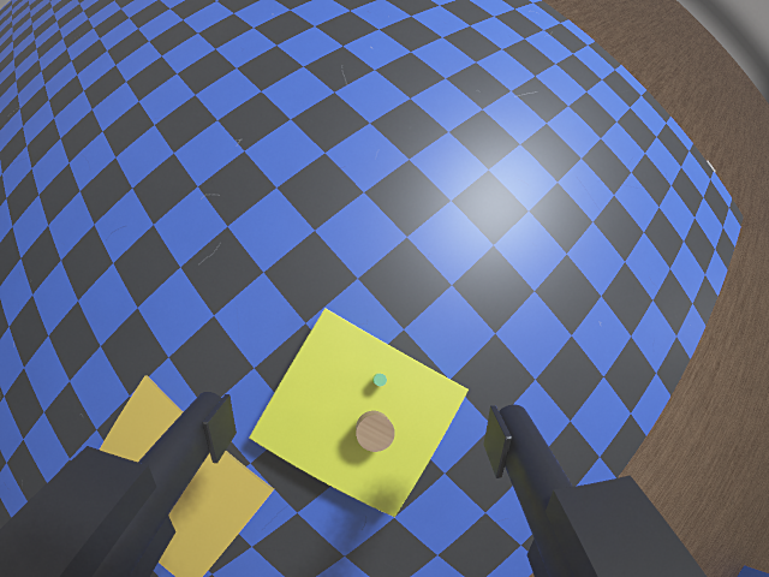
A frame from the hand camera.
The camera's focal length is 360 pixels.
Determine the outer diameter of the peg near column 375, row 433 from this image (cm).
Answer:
1.8 cm
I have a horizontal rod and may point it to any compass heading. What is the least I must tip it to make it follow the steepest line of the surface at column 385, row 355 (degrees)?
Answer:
0 deg
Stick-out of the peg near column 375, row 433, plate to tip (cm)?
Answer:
1.7 cm
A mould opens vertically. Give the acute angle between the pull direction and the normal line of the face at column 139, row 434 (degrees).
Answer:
0 deg
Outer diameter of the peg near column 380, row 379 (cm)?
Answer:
0.6 cm
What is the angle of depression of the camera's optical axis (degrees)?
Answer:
76 deg
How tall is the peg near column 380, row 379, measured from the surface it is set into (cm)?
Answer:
1.0 cm
